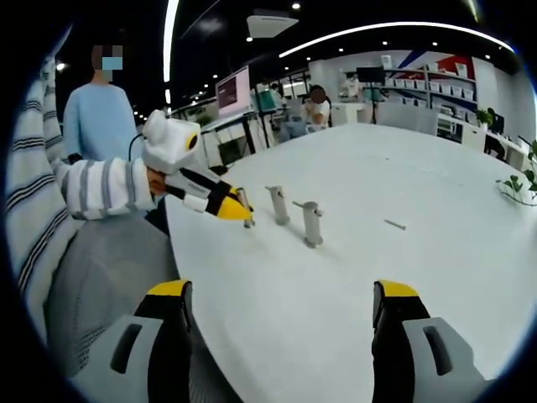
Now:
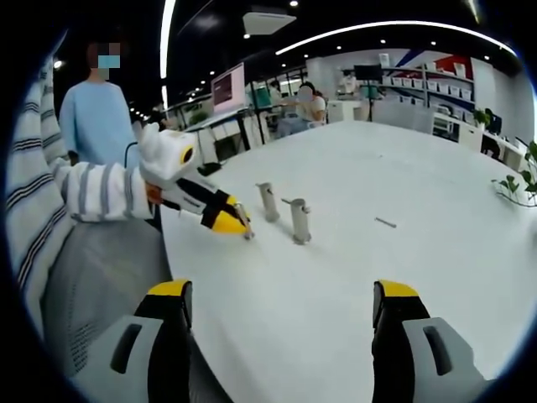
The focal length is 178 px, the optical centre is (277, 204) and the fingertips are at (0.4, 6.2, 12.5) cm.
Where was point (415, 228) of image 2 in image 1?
[422, 230]
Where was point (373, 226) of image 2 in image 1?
[381, 228]
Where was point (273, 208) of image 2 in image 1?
[283, 211]
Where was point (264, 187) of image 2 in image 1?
[275, 190]
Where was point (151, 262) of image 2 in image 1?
[158, 266]
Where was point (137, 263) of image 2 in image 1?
[142, 264]
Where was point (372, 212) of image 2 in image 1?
[378, 214]
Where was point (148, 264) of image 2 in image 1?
[155, 268]
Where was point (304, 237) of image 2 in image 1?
[315, 240]
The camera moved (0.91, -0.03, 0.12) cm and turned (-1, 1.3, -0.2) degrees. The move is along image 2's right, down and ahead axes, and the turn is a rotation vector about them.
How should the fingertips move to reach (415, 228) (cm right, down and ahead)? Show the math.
Match in image 1: (422, 230)
Lens distortion: too large to triangulate
Depth ≈ 21.6 cm
Right of the camera ≈ 21.8 cm
Down from the camera ≈ 3.8 cm
Offset = (right, down, depth) - fingertips = (21.8, 3.8, 21.6) - (0.4, 6.2, 12.5) = (21.4, -2.4, 9.1) cm
Would the fingertips close on that exact spot? no
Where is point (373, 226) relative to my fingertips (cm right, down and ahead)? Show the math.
Match in image 1: (381, 228)
Lens distortion: too large to triangulate
Depth ≈ 24.5 cm
Right of the camera ≈ 14.7 cm
Down from the camera ≈ 3.4 cm
Offset = (right, down, depth) - fingertips = (14.7, 3.4, 24.5) - (0.4, 6.2, 12.5) = (14.3, -2.8, 12.0) cm
Would the fingertips close on that exact spot? no
